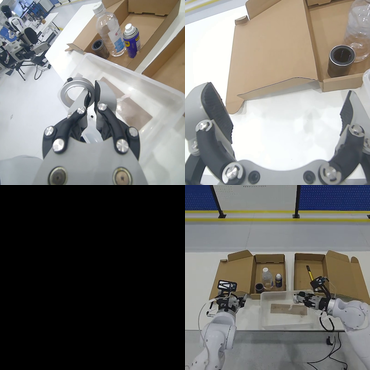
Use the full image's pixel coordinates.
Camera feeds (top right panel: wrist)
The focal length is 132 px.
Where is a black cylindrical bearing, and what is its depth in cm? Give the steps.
Location: (340, 64)
Edge pixels: (329, 60), (352, 63)
Span in the image = sqrt((352 - 329)^2 + (63 - 60)^2) = 23 px
Actual span: about 4.5 cm
Depth = focal length * actual span / span in the image = 132 * 4.5 / 23 = 25.8 cm
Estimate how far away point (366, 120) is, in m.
0.092
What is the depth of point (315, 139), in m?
0.289
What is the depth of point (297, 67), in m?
0.301
